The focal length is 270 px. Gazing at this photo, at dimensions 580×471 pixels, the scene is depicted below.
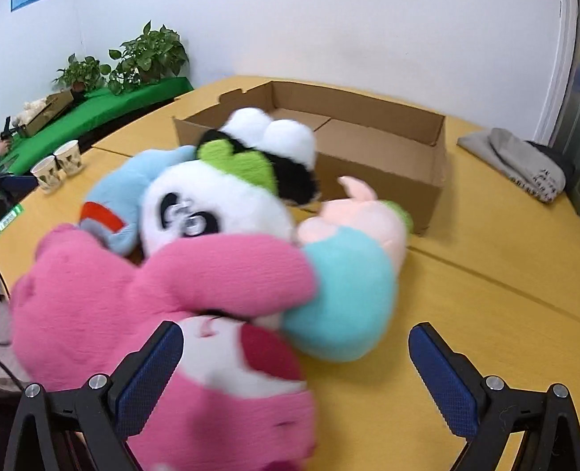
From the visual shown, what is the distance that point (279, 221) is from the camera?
236 millimetres

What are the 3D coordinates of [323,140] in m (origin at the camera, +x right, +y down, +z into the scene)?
(0.070, -0.203, 0.563)

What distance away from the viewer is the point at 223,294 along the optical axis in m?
0.173

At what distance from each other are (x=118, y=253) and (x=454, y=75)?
1.148 m

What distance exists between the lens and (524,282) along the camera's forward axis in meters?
0.295

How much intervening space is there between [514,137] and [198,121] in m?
0.824

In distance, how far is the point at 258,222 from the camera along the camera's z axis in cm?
22.2

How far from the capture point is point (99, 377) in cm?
6.4

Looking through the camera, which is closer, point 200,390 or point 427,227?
point 200,390

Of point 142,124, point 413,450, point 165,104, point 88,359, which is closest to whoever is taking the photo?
point 88,359

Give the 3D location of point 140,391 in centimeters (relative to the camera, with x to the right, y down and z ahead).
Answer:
(-4.9, 5.0, 6.9)

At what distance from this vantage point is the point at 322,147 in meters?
0.533

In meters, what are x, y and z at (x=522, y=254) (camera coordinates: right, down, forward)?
(0.389, 0.028, 0.337)

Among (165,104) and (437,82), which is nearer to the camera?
(437,82)

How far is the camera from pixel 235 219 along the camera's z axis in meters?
0.218

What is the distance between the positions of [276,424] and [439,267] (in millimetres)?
296

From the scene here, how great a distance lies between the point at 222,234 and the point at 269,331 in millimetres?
78

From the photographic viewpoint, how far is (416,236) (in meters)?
0.365

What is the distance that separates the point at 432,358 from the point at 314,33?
1.204 meters

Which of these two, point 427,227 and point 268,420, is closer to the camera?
point 268,420

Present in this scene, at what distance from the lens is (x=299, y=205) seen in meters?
0.268

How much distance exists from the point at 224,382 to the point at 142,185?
10.79 inches

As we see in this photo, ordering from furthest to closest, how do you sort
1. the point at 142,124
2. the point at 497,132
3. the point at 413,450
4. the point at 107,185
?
the point at 142,124 → the point at 497,132 → the point at 107,185 → the point at 413,450
